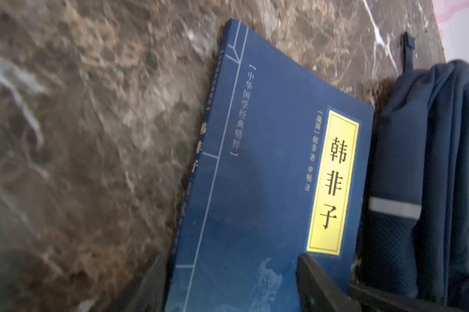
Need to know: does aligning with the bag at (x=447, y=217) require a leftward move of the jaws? no
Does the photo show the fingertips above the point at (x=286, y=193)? No.
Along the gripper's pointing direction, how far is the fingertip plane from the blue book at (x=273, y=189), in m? Close to 0.038 metres.
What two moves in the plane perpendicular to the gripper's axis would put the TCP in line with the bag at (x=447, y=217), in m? Go 0.197 metres to the right and 0.050 metres down.
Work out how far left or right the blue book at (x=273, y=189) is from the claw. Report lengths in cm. 2.7 centimetres to the right, roughly.
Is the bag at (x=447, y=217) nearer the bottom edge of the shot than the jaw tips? No.
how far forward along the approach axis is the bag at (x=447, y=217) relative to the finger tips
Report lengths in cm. The bag at (x=447, y=217) is 7.7 centimetres ahead.
